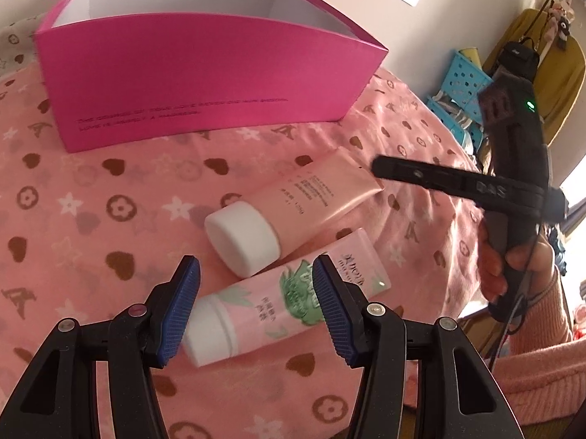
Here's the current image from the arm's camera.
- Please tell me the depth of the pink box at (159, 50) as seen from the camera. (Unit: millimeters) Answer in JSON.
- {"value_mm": 132}
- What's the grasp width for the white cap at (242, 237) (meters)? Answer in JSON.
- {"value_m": 0.034}
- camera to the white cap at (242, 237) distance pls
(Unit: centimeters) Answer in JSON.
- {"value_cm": 13.2}
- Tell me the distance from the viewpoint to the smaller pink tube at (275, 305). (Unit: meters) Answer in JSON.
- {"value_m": 0.117}
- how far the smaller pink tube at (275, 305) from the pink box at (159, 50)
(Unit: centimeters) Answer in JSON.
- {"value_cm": 16.0}
